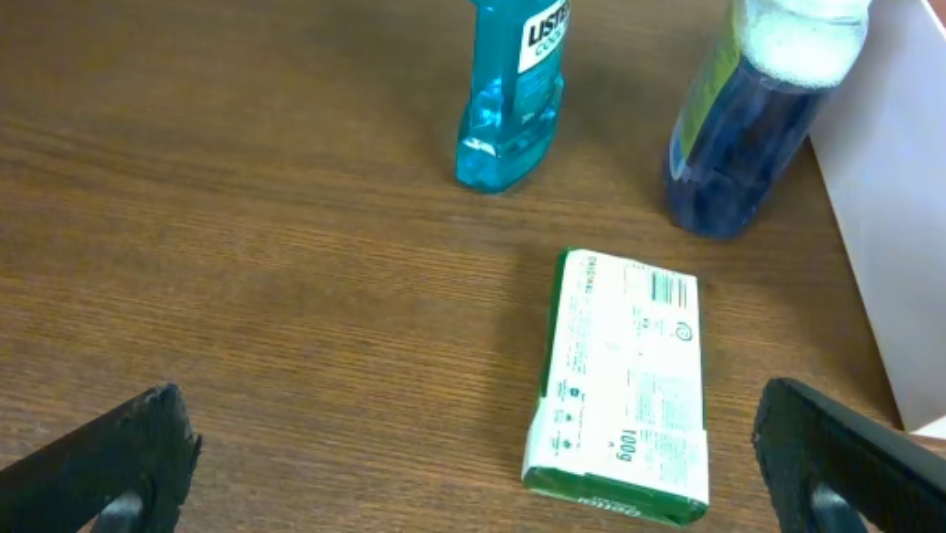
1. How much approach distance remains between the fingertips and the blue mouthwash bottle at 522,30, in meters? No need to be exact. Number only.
0.16
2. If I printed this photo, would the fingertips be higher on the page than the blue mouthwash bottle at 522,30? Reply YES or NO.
NO
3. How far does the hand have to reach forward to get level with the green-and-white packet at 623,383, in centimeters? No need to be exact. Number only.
9
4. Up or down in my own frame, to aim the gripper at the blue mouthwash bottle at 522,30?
up
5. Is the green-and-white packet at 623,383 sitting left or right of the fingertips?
right
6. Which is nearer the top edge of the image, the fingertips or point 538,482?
the fingertips
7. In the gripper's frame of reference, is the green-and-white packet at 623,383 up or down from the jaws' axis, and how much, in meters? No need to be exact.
down: 0.07
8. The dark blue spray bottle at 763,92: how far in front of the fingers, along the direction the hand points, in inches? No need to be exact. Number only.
6
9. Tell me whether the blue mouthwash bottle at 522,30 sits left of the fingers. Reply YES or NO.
NO
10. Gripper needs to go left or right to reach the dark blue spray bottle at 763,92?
right
